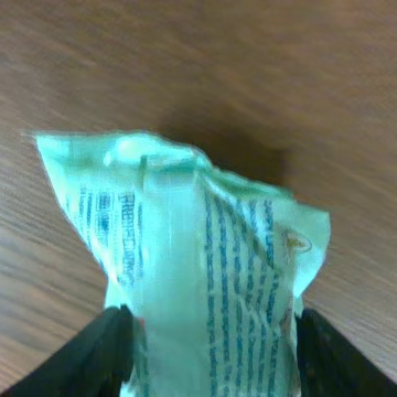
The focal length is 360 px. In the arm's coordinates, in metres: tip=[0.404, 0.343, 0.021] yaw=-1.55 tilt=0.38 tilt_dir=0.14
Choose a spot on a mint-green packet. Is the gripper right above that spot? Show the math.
Mint-green packet: pixel (188, 254)
Spot straight below the gripper: (205, 328)
Error right in the picture ≈ -0.003 m
Error up in the picture ≈ 0.022 m
Picture right, in the arm's axes = (cos(yaw), sin(yaw)) = (cos(-1.55), sin(-1.55)) = (0.021, -1.000)
Picture up, in the arm's axes = (-sin(yaw), cos(yaw)) = (1.000, 0.021)
Move = error right × picture right + error up × picture up = -0.003 × (0.021, -1.000) + 0.022 × (1.000, 0.021) = (0.022, 0.003) m
Goal = tip + move = (0.404, 0.343) + (0.022, 0.003) = (0.426, 0.346) m
Length of the move = √(0.022² + 0.003²) = 0.022 m
Lined up (within 0.02 m)? 0.022 ≥ 0.02, so no
